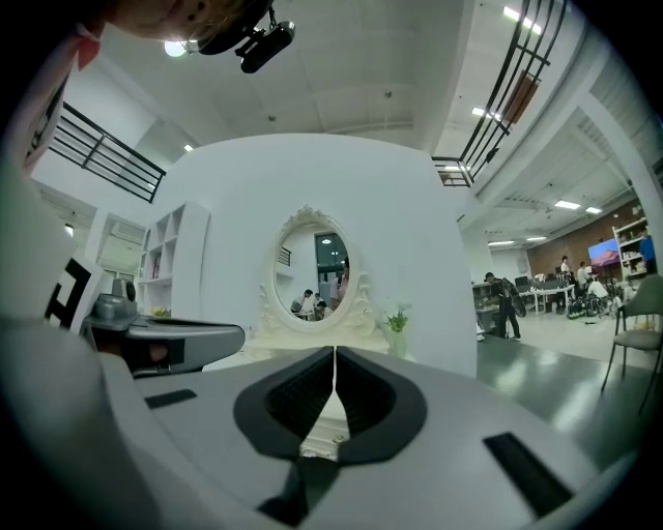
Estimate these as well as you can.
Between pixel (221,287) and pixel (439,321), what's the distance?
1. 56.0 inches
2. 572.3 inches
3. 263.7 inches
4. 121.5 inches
1
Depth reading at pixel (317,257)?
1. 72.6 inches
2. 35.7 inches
2
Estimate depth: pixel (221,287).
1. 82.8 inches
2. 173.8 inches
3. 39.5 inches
3
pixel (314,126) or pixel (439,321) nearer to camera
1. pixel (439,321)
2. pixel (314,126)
1
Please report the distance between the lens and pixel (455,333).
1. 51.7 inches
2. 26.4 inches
2
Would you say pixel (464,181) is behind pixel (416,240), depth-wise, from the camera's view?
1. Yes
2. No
1
